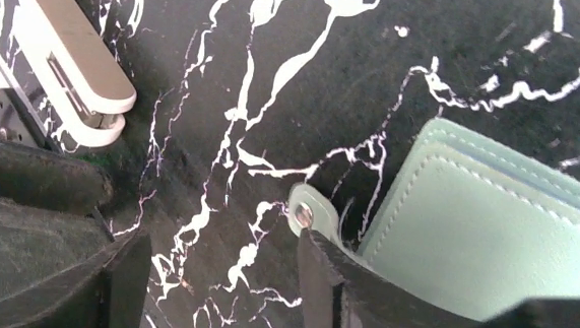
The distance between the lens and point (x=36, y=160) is 13.9 cm.
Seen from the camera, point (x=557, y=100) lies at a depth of 12.6 cm.
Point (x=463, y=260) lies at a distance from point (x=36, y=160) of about 14.4 cm.
